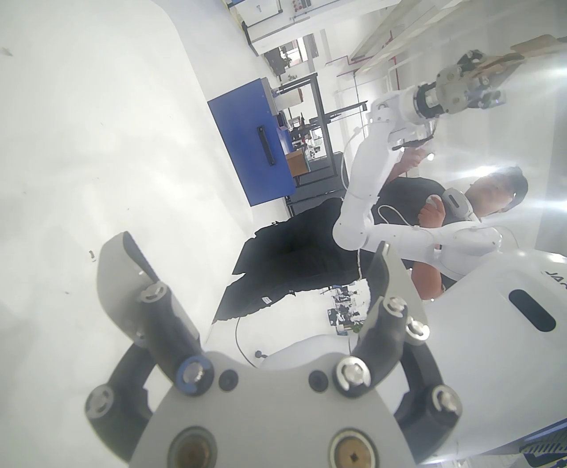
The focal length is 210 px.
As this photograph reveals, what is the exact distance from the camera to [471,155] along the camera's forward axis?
4.574 m

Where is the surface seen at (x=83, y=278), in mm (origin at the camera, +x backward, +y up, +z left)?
(-196, -43, 186)

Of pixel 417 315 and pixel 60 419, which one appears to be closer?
pixel 417 315

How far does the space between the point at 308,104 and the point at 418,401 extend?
5.398m

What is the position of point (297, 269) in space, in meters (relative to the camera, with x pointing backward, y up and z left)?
(-0.991, -0.164, -0.104)

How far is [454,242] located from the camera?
1.574 ft

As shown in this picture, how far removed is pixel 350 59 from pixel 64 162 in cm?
843.5

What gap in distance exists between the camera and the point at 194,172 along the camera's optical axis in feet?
1.432

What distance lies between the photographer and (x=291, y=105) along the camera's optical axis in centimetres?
114.1

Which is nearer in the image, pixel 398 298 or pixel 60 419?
pixel 398 298

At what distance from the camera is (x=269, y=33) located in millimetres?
4935

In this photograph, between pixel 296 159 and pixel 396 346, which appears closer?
pixel 396 346

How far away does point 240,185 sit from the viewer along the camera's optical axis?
0.683 m

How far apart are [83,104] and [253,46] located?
270.93 inches

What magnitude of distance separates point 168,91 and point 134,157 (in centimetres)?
21.5

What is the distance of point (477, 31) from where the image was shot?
377.4cm

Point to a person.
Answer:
(443, 207)

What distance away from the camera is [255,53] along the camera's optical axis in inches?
224.13

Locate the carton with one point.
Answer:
(532, 45)
